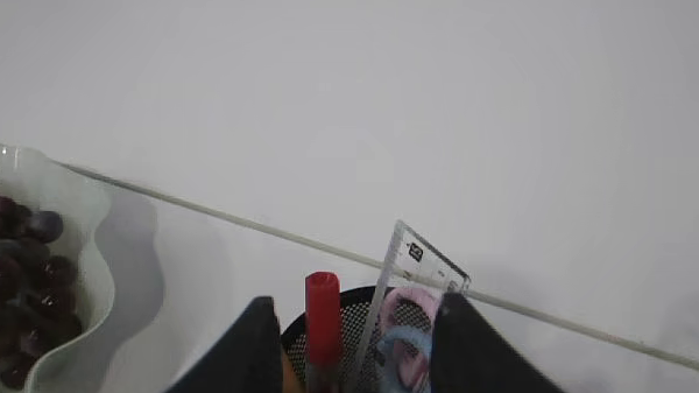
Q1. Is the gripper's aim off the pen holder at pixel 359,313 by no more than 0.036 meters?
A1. No.

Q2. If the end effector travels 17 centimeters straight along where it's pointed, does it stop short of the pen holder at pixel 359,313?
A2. No.

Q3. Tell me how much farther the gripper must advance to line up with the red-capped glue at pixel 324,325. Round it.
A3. That'd be 6 centimeters.

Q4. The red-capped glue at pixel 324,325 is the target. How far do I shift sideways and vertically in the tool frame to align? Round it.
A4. Go 1 centimeter to the left and 5 centimeters down.

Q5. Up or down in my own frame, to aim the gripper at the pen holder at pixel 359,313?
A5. In the gripper frame, pointing straight at the pen holder at pixel 359,313 requires the gripper to move down.

